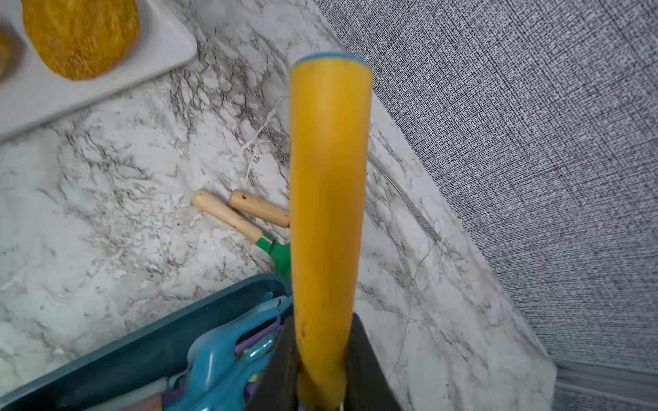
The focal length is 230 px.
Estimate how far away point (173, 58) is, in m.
0.339
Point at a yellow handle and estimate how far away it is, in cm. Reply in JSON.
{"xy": [330, 80], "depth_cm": 5.3}
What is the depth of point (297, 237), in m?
0.064
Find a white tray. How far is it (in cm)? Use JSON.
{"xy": [65, 93], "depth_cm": 26.0}
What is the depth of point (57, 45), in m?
0.245
